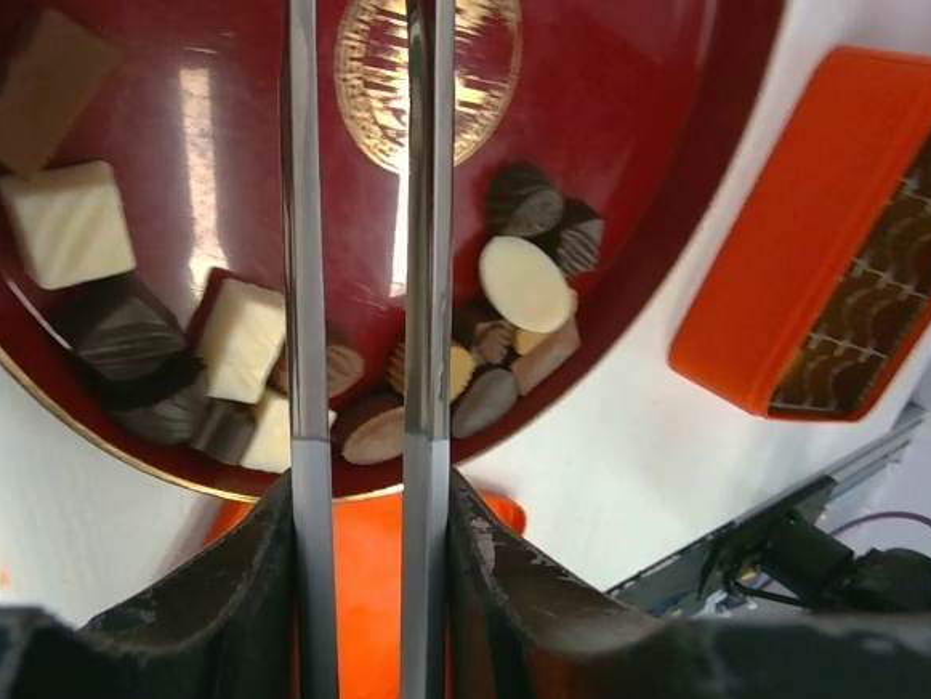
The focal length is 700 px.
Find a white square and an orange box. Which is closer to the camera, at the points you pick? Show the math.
White square: pixel (66, 209), depth ≈ 16.3 cm
Orange box: pixel (901, 156), depth ≈ 30.7 cm
Compare the depths: 16.3 < 30.7
Answer: white square
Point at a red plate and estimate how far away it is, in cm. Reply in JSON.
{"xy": [603, 84], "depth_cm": 25.8}
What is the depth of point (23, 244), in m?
0.165
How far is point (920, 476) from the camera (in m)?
0.816
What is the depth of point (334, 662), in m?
0.112
